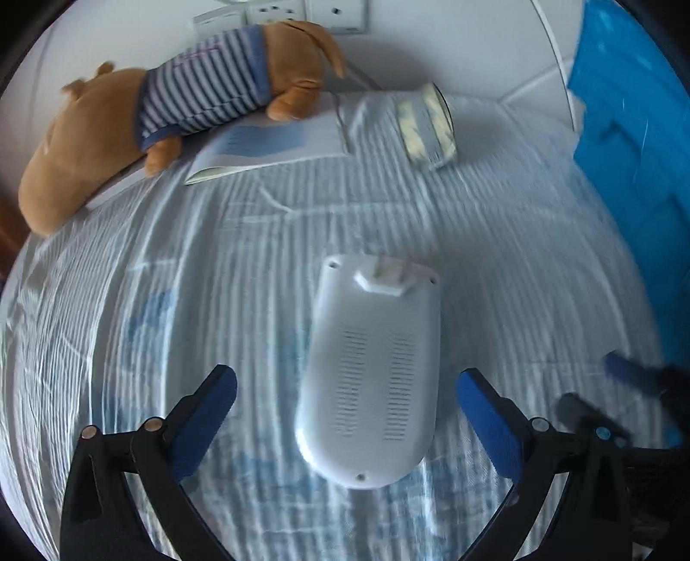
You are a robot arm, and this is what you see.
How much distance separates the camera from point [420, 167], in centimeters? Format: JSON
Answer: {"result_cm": 19.9}
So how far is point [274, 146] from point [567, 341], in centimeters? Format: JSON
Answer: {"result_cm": 30.5}
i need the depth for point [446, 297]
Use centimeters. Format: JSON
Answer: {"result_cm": 15.4}
